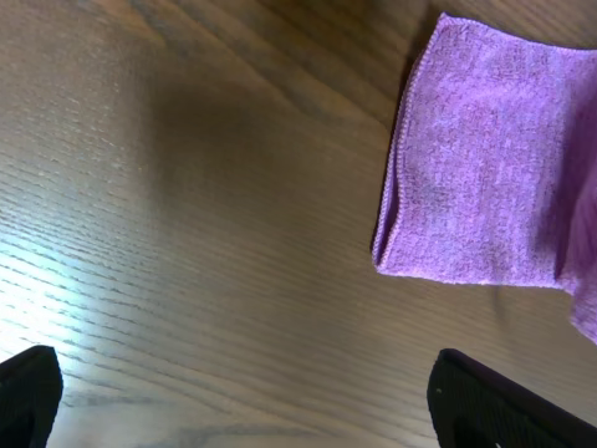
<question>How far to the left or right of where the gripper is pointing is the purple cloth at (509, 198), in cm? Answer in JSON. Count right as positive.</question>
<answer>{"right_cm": 17.6}</answer>
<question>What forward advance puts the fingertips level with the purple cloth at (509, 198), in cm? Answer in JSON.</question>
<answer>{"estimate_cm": 17.3}</answer>
